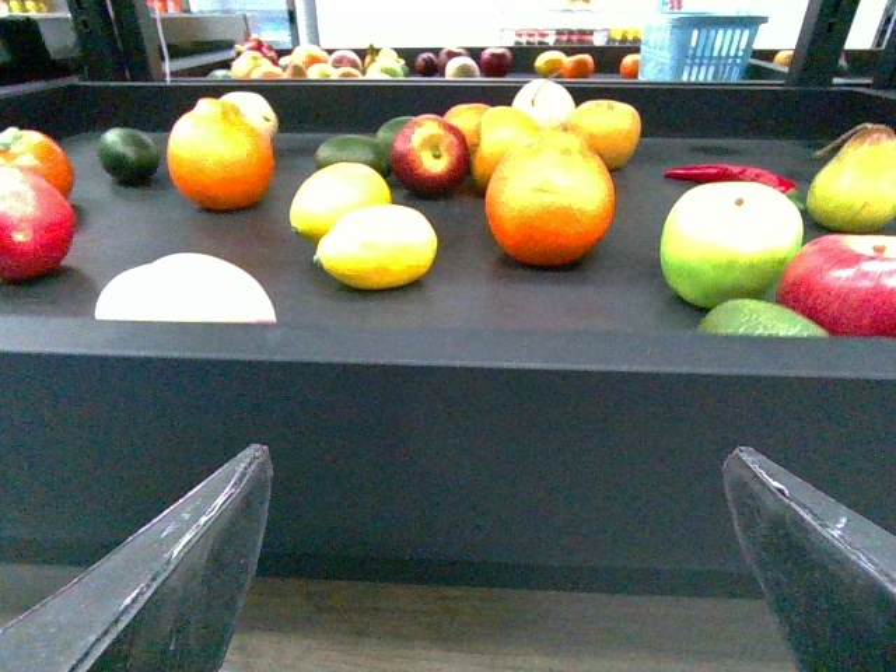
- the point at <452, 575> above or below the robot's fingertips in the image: below
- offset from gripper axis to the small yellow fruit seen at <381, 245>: left: 5 centimetres / down: 6 centimetres
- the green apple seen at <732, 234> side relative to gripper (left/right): right
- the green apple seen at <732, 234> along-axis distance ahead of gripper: 23 centimetres
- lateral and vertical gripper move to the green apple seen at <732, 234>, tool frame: right: 15 centimetres / down: 4 centimetres
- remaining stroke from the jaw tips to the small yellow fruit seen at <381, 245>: 27 centimetres
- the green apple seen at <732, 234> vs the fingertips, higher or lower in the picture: higher
